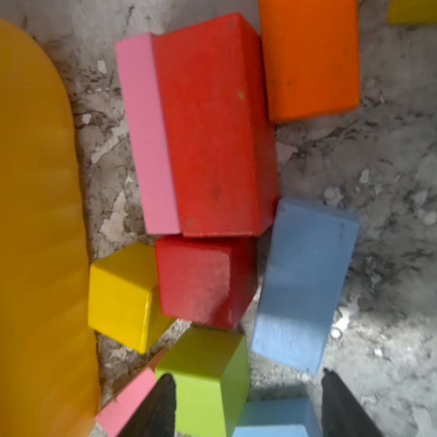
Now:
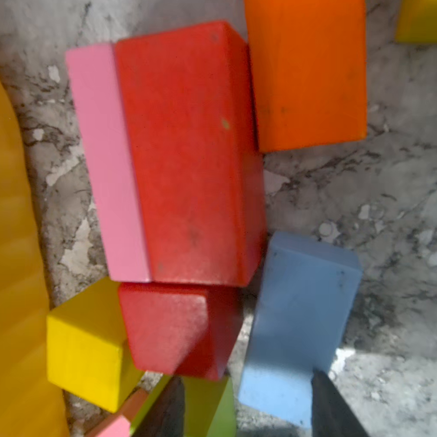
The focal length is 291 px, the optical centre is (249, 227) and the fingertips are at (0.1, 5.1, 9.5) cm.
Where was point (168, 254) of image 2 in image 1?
[194, 209]
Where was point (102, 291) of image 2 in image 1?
[137, 250]
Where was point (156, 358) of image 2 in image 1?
[182, 306]
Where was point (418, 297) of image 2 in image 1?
[415, 255]
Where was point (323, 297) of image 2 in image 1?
[325, 248]
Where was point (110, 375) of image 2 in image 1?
[141, 320]
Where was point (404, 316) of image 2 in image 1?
[403, 274]
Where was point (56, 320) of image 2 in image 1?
[97, 269]
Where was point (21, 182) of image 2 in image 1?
[72, 158]
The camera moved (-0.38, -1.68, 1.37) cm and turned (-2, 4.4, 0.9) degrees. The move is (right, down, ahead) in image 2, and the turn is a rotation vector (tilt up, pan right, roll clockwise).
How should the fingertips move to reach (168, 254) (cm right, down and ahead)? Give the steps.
In image 1: (194, 209)
Lens distortion: small
Corrected for the turn = (194, 209) rotated by (2, -4.4, -0.9) degrees = (170, 199)
Disparity in y = 199 - 254 = -55 px
Pixels from centre = 199 - 227 = -28 px
Depth = (focal length * move down - pixels from centre * move ahead) / disparity = (291 * (-1.68) - (-28) * 1.37) / (-55) = (-488.88 - (-38.36)) / (-55) = -450.52 / (-55) = 8.2 cm
Right of the camera = (x - centre x) * depth / focal length = (168 - 249) * 8.2 / 291 = -2.3 cm
Down from the camera = (y - centre y) * depth / focal length = (254 - 227) * 8.2 / 291 = 0.8 cm
From the fingertips = (right, down, depth) - fingertips = (-2.3, 0.8, 8.2) - (0.1, 5.1, 9.5) = (-2.4, -4.3, -1.3) cm
Is that point where the fingertips would close? no
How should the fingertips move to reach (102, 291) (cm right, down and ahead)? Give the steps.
In image 1: (137, 250)
Lens distortion: small
Corrected for the turn = (137, 250) rotated by (2, -4.4, -0.9) degrees = (111, 242)
Disparity in y = 242 - 291 = -49 px
Pixels from centre = 242 - 227 = 15 px
Depth = (focal length * move down - pixels from centre * move ahead) / disparity = (291 * (-1.68) - 15 * 1.37) / (-49) = (-488.88 - 20.55) / (-49) = -509.43 / (-49) = 10.4 cm
Right of the camera = (x - centre x) * depth / focal length = (102 - 249) * 10.4 / 291 = -5.3 cm
Down from the camera = (y - centre y) * depth / focal length = (291 - 227) * 10.4 / 291 = 2.3 cm
From the fingertips = (right, down, depth) - fingertips = (-5.3, 2.3, 10.4) - (0.1, 5.1, 9.5) = (-5.4, -2.8, 0.9) cm
Is that point where the fingertips would close? no
